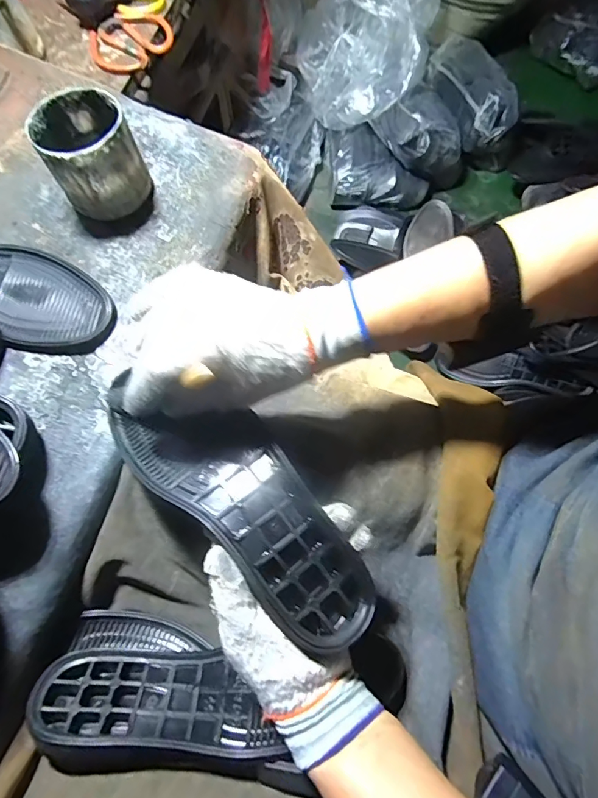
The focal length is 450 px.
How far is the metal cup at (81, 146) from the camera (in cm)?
45.7
